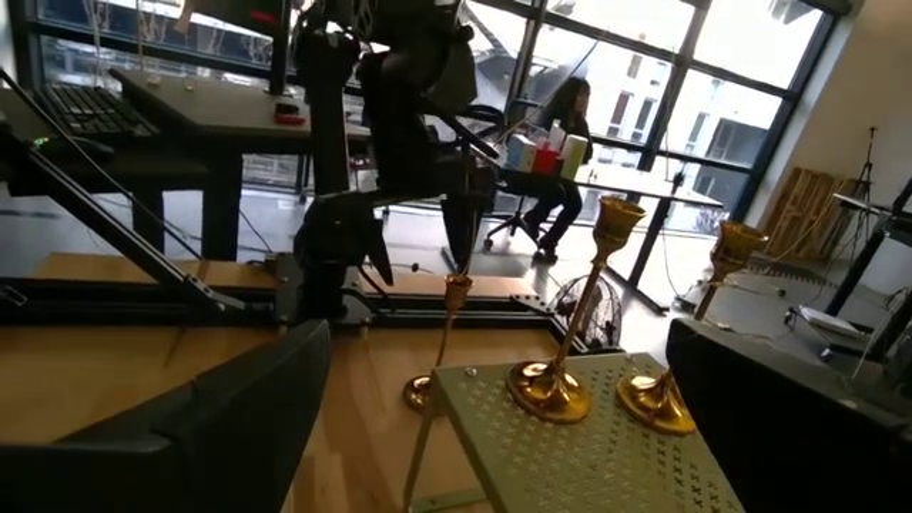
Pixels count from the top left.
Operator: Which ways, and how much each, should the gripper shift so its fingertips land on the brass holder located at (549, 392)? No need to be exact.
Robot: 52 millimetres to the right, 163 millimetres down and 193 millimetres forward, relative to the hand.
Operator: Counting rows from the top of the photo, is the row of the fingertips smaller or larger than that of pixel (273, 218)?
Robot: The row number is larger for the fingertips.
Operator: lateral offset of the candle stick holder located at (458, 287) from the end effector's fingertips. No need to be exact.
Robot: It's 19 millimetres to the left.
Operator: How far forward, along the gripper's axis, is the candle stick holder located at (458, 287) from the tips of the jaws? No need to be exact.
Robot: Estimated 355 millimetres.
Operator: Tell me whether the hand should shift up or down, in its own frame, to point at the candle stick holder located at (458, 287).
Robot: For pointing at the candle stick holder located at (458, 287), the required vertical shift in the gripper's own frame is down.
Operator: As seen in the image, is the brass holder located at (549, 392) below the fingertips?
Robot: Yes.
